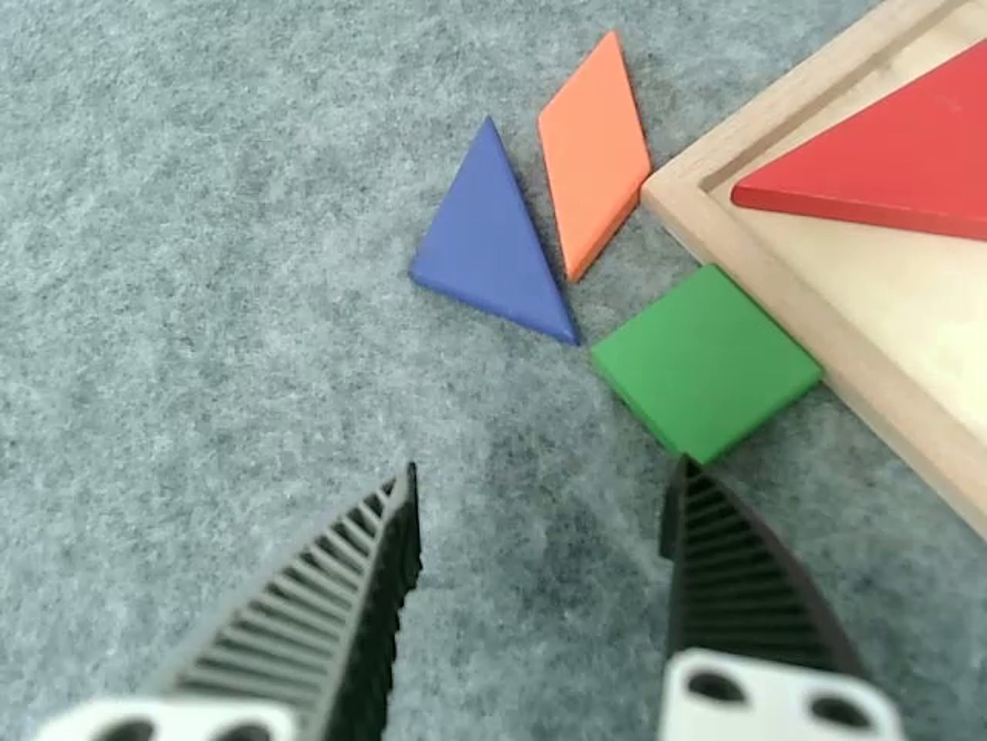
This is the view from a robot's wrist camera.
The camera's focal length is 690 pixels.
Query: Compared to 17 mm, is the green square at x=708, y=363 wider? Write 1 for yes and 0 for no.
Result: 1
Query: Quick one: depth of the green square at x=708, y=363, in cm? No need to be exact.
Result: The estimated depth of the green square at x=708, y=363 from the camera is 15 cm.
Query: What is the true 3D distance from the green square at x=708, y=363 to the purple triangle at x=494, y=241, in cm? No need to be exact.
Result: A straight line from the green square at x=708, y=363 to the purple triangle at x=494, y=241 would be 6 cm long.
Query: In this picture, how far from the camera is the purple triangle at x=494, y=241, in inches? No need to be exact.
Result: In camera coordinates, the purple triangle at x=494, y=241 has a depth of 7 in.
